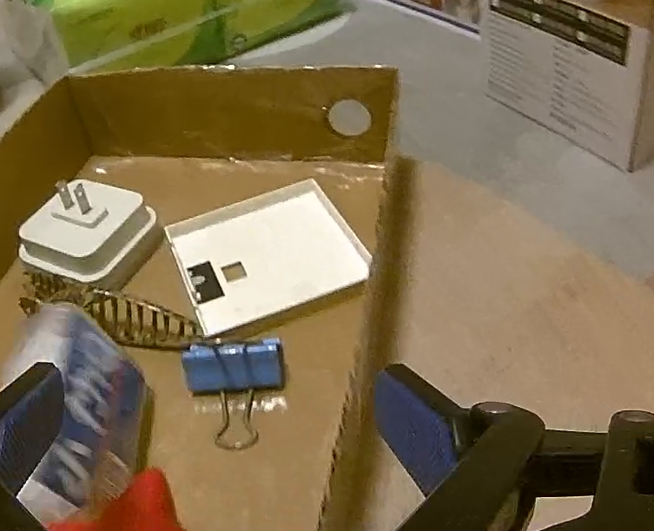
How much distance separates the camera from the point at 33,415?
108 millimetres

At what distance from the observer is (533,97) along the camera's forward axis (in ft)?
1.311

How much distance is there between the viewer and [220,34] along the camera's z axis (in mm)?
493

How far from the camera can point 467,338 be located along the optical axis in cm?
28.5

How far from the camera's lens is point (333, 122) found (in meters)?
0.371

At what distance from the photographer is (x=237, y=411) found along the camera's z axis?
0.263 metres

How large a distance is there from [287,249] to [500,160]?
0.146m

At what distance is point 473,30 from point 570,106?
0.568 ft

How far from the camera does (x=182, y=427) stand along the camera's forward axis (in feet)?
0.849

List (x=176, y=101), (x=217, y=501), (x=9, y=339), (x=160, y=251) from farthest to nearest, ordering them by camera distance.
(x=176, y=101) > (x=160, y=251) > (x=9, y=339) > (x=217, y=501)

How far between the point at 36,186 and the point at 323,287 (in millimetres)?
184

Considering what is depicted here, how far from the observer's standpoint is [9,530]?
0.060 metres

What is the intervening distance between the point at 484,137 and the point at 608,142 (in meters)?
0.081

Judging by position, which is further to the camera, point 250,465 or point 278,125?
point 278,125

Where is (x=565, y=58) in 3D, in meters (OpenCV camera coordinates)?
(0.147, -0.120, 0.359)

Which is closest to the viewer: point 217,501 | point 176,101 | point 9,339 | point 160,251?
point 217,501

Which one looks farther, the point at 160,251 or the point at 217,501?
the point at 160,251

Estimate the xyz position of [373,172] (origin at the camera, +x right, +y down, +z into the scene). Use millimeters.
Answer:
(28, -54, 374)

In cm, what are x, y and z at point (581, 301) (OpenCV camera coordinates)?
(12.3, 1.8, 29.5)

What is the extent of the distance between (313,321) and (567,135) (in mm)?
213

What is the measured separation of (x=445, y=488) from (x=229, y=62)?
0.482 metres

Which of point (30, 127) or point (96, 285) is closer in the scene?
point (96, 285)

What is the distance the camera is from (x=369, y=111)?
1.188ft
